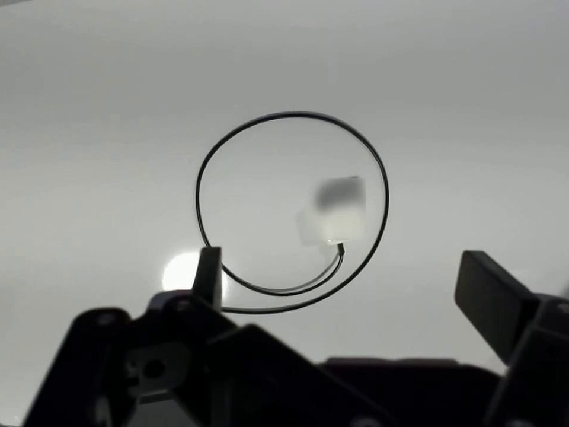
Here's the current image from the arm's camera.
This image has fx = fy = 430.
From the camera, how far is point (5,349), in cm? I'd estimate 50.6cm.
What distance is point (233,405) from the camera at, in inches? 3.9in or so.
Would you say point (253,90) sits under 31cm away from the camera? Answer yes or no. no
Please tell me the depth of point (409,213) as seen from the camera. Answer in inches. Roughly 19.8in.
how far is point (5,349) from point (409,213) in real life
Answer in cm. It comes to 50.4cm.
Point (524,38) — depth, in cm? I'd say 44.0cm.
